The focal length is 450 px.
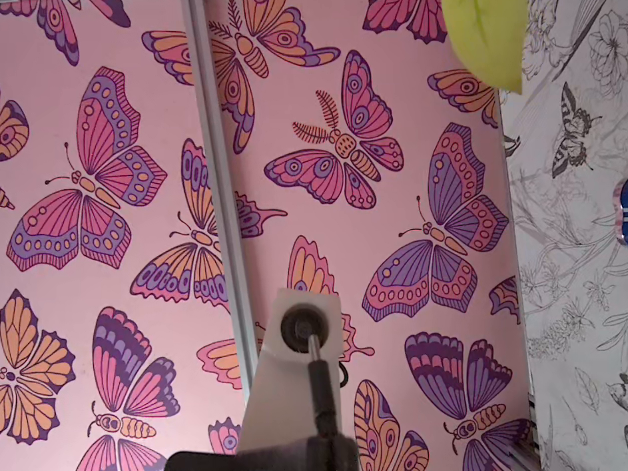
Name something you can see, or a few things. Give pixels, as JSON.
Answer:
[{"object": "black charging plug", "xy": [321, 388]}]

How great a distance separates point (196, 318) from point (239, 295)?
8.2 centimetres

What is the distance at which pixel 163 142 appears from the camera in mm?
679

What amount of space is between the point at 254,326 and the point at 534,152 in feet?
1.399

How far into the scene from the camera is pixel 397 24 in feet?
2.285

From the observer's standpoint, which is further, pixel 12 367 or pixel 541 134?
pixel 12 367

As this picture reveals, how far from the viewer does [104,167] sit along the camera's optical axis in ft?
2.220

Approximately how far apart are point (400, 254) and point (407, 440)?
0.899 feet

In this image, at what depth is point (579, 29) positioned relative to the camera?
1.438 feet

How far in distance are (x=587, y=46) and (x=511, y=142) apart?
0.161 meters

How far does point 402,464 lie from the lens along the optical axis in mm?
678

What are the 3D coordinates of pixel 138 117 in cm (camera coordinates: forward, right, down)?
(67.8, -25.3, -15.5)

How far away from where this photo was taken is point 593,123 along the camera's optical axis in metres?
0.428

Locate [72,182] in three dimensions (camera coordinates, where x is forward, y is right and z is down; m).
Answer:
(0.676, -0.352, -0.068)

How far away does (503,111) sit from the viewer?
594 mm

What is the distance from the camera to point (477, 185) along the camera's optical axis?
0.692 meters

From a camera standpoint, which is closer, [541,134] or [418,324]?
[541,134]

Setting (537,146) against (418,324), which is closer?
(537,146)
